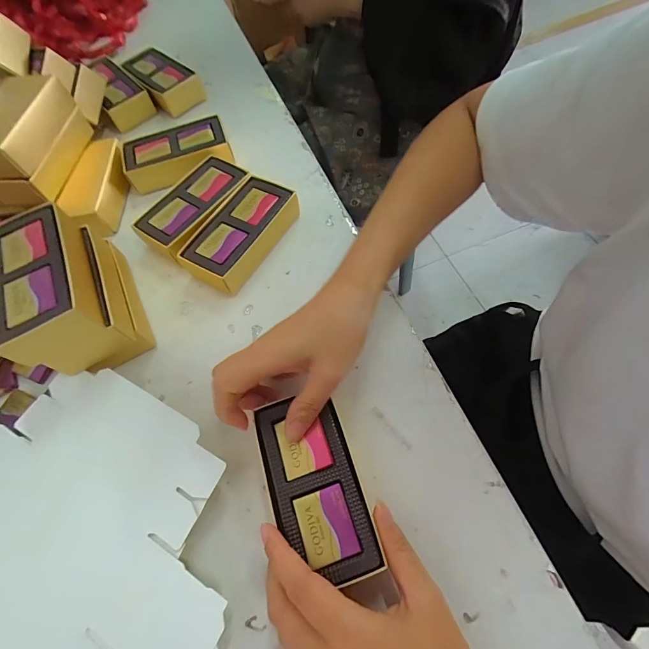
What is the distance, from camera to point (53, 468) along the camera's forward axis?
24.8 cm

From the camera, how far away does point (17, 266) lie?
0.248m

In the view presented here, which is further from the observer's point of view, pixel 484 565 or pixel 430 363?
pixel 430 363

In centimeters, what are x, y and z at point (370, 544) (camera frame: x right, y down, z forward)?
(2.7, 12.9, 20.8)

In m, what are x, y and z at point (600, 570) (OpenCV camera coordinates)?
(0.251, 0.224, 0.323)

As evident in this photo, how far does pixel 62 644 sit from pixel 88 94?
52.2 cm

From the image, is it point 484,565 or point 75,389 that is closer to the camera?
point 484,565

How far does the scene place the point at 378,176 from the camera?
713mm

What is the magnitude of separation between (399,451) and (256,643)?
0.477 feet

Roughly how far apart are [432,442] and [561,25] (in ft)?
7.400

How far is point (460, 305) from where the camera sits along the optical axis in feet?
3.629

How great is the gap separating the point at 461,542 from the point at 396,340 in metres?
0.146

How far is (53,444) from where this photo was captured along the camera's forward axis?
0.837ft

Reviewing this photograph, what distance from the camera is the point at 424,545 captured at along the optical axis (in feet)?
0.756

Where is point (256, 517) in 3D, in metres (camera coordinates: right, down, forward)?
(-0.047, 0.134, 0.247)

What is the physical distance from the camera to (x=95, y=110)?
0.429 metres

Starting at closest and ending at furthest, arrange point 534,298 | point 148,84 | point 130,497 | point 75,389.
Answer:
point 130,497 < point 75,389 < point 148,84 < point 534,298

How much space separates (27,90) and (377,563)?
51.7cm

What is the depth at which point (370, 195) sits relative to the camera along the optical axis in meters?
0.747

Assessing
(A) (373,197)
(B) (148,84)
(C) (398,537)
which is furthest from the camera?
(A) (373,197)

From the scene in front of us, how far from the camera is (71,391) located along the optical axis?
0.888 feet

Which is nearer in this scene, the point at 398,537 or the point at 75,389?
the point at 398,537
